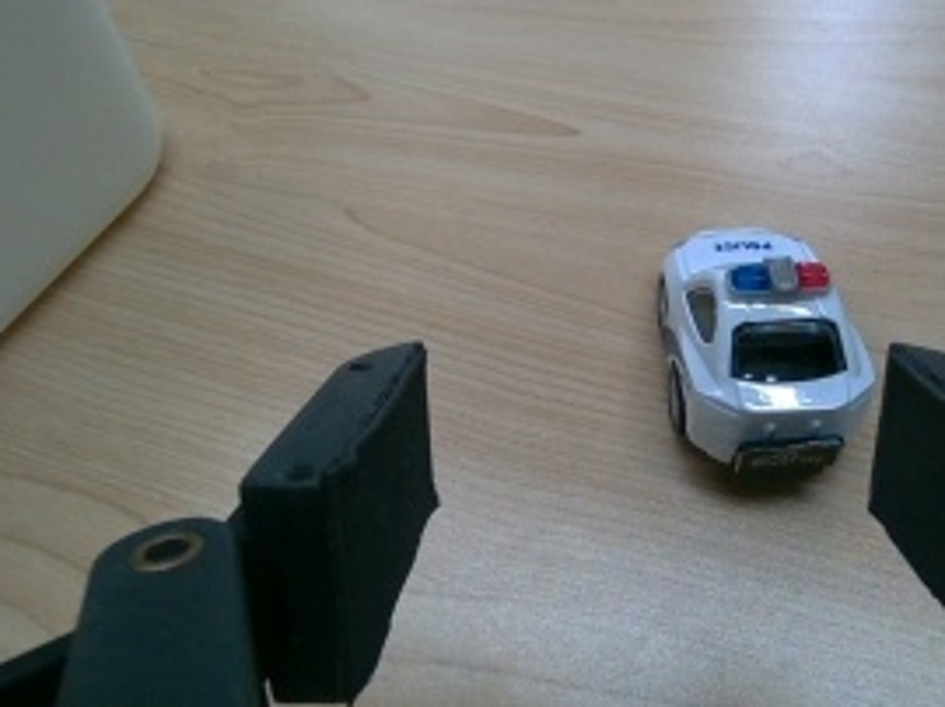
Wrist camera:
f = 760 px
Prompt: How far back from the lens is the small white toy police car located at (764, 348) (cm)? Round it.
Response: 16 cm

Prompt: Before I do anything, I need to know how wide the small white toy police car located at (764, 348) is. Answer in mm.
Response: 40 mm

